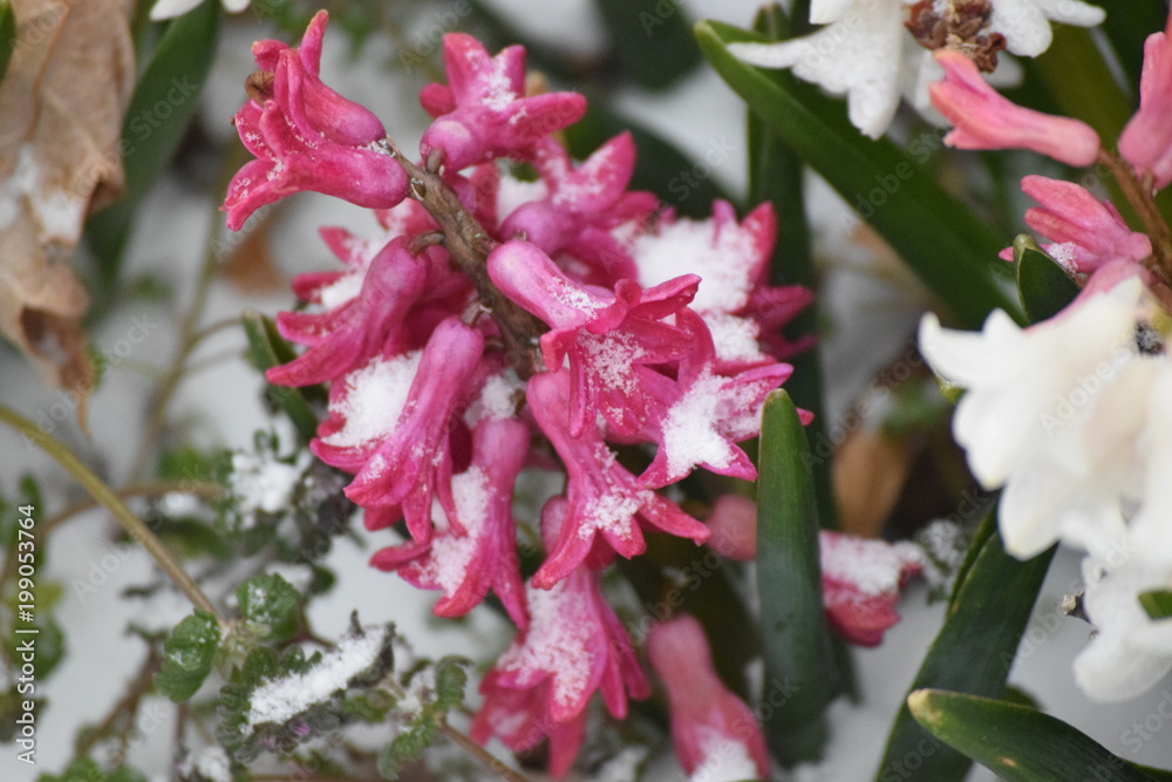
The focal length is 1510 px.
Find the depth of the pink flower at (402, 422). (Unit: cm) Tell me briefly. In this image, the depth of the pink flower at (402, 422) is roughly 22.1 centimetres.
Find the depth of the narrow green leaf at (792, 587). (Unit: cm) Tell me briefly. In this image, the depth of the narrow green leaf at (792, 587) is roughly 23.9 centimetres.
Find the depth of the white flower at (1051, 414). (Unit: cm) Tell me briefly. In this image, the depth of the white flower at (1051, 414) is roughly 17.5 centimetres.
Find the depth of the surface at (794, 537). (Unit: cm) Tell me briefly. In this image, the depth of the surface at (794, 537) is roughly 23.0 centimetres.
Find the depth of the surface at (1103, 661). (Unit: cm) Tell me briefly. In this image, the depth of the surface at (1103, 661) is roughly 18.8 centimetres.
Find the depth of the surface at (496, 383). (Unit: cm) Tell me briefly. In this image, the depth of the surface at (496, 383) is roughly 23.7 centimetres.
